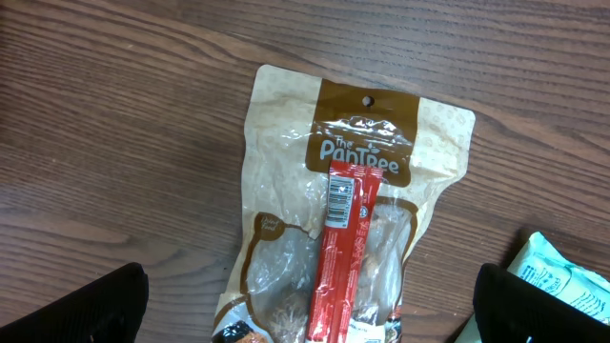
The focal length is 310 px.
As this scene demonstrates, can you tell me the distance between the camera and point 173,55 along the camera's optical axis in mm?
211

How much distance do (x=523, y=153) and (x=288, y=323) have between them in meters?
0.209

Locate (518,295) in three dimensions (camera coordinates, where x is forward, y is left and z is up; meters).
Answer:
(0.076, -0.053, -0.031)

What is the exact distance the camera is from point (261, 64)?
21.2 centimetres

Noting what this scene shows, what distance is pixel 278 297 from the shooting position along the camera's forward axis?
0.221 m

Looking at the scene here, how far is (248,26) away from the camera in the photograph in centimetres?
20.7

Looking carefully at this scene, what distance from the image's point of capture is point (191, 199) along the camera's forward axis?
0.232 metres

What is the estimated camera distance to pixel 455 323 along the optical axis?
0.829 feet

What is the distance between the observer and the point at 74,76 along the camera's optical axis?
215mm

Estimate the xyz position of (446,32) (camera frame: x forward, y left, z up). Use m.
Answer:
(0.207, -0.094, 0.094)

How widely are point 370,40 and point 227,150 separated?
12.5cm

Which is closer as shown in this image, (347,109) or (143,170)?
(347,109)

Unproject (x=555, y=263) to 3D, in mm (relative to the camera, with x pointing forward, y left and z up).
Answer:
(217, -176, -65)

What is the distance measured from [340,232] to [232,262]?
0.096 meters

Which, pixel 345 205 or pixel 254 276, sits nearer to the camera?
pixel 345 205

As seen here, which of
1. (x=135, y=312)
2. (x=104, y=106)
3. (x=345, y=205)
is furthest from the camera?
(x=104, y=106)

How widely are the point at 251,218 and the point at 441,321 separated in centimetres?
17.8

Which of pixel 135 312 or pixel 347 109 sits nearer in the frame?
pixel 135 312

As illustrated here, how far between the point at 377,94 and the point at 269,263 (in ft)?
0.460

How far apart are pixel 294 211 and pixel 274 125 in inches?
2.32

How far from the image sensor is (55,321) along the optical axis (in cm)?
6.1

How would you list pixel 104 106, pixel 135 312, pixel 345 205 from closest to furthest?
1. pixel 135 312
2. pixel 345 205
3. pixel 104 106

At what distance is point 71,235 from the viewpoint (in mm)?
239
